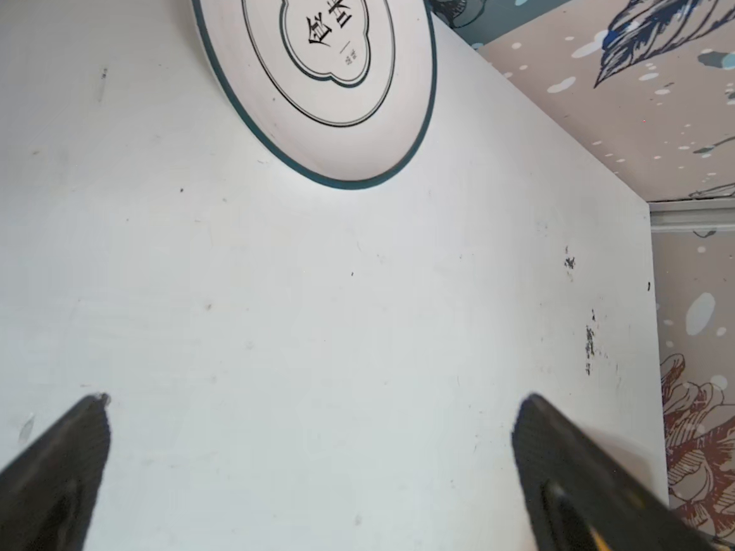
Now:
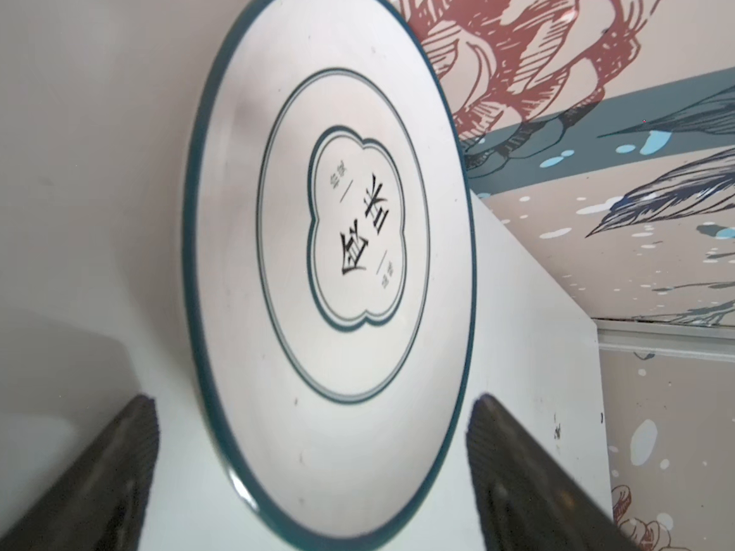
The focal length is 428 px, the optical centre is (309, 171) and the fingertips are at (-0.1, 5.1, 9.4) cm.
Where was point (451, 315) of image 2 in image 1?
[412, 99]
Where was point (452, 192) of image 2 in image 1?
[413, 13]
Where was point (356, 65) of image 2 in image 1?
out of view
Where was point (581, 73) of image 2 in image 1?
out of view
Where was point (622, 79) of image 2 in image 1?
out of view
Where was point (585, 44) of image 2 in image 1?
out of view
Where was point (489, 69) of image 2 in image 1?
out of view
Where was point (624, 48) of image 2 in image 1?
out of view
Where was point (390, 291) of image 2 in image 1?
[354, 68]
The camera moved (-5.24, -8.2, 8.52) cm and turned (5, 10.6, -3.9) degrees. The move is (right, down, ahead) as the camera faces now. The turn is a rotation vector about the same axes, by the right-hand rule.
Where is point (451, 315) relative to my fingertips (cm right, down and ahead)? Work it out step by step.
Same point in image 1: (412, 99)
Lens distortion: small, but non-square pixels can throw off triangulation
Depth by eye ≈ 21.0 cm
Right of the camera ≈ 7.0 cm
Down from the camera ≈ 6.6 cm
From the fingertips = (right, down, depth) − fingertips = (7.0, 6.6, 21.0) − (-0.1, 5.1, 9.4) = (7.1, 1.5, 11.6) cm
Between the fingers? no
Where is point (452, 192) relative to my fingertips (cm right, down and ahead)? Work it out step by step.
Same point in image 1: (413, 13)
Lens distortion: small, but non-square pixels can throw off triangulation
Depth by eye ≈ 22.3 cm
Right of the camera = (x − centre x) × depth ÷ focal length = (452 − 309) × 22.3 ÷ 428 = 7.5 cm
Down from the camera = (y − centre y) × depth ÷ focal length = (192 − 171) × 22.3 ÷ 428 = 1.1 cm
From the fingertips = (right, down, depth) − fingertips = (7.5, 1.1, 22.3) − (-0.1, 5.1, 9.4) = (7.6, -4.0, 12.9) cm
Between the fingers? no
